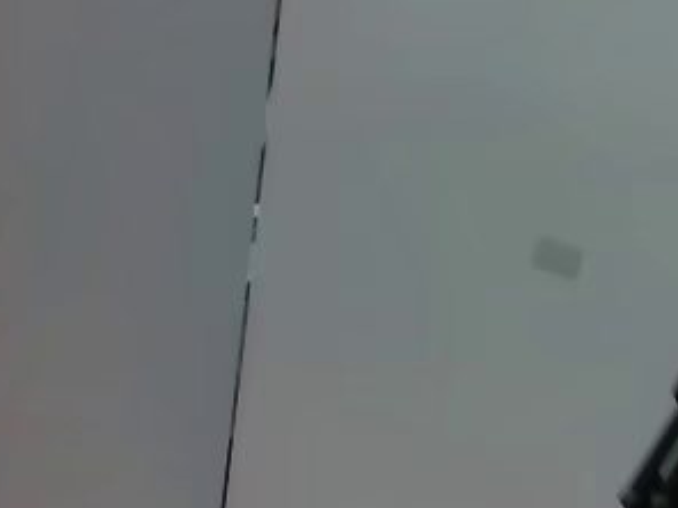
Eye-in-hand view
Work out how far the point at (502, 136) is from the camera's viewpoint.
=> 86 cm
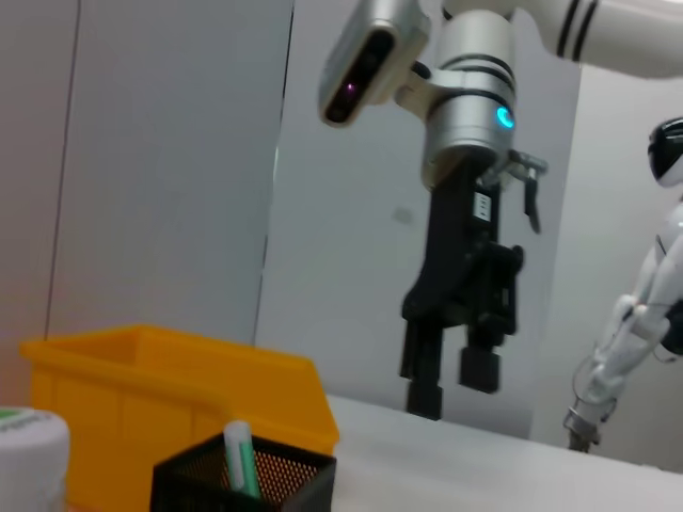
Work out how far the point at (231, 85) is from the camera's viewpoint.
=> 80 cm
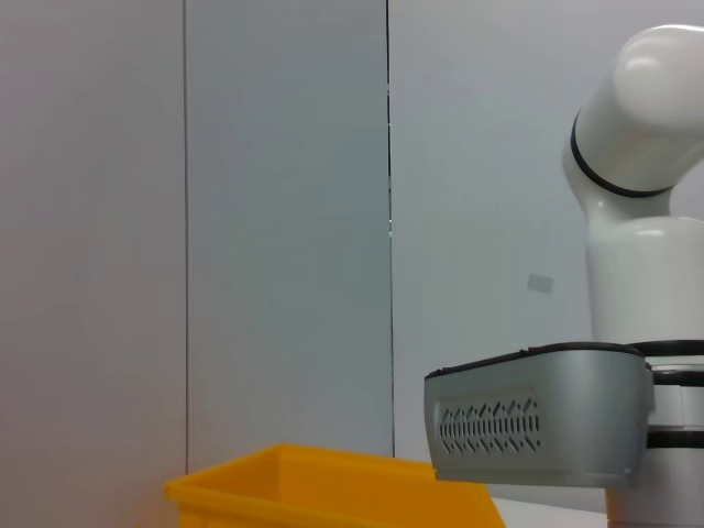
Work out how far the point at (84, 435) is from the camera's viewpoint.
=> 47 cm
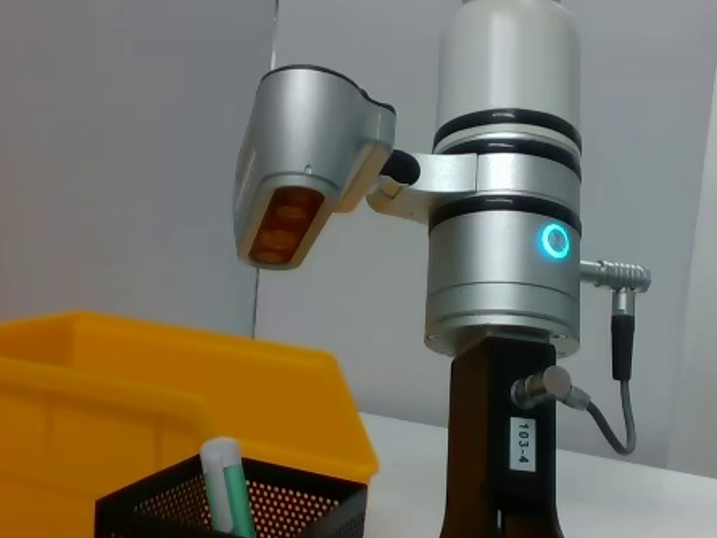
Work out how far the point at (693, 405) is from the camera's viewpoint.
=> 259 cm
